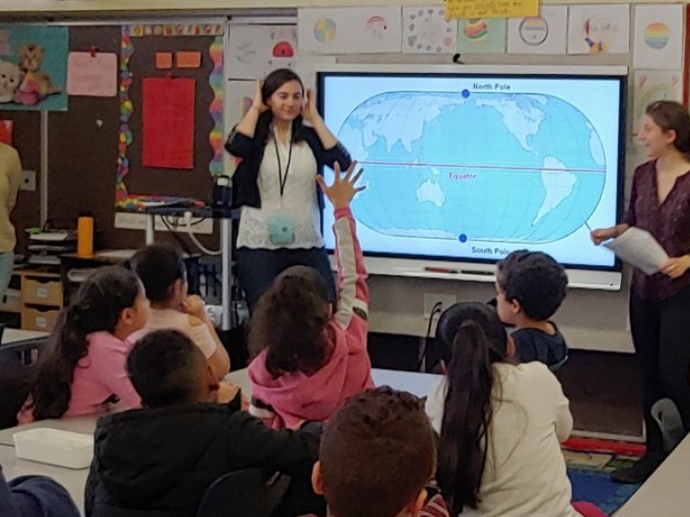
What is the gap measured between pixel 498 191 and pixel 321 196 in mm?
786

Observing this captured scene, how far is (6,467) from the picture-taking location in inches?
106

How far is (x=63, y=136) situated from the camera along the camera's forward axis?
21.6 ft

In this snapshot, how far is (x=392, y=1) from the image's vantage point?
5534 mm

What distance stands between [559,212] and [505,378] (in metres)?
2.79

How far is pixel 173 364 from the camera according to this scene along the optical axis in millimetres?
2465

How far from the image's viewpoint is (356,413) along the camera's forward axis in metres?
1.90

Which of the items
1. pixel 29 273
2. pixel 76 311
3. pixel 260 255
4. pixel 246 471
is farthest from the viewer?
pixel 29 273

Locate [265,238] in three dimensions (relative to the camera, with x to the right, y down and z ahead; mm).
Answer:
(-319, -81, 5019)

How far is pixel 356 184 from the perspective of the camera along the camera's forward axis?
18.4 ft

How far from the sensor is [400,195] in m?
5.52

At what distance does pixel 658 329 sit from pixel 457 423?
2485 millimetres

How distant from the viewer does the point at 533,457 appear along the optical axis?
8.26 ft

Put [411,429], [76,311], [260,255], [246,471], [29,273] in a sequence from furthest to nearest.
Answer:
[29,273], [260,255], [76,311], [246,471], [411,429]

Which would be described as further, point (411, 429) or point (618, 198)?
point (618, 198)

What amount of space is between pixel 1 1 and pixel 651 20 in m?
3.37

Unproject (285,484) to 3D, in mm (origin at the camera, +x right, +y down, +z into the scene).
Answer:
(-119, 457, 2535)

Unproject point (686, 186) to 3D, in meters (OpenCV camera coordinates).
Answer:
(1.28, -0.27, 4.61)

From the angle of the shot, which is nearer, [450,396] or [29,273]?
[450,396]

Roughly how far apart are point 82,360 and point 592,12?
2.91 meters

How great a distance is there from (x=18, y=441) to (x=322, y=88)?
3.14 m

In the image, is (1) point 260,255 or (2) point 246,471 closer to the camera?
(2) point 246,471

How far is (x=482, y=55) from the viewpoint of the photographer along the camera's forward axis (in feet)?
17.7
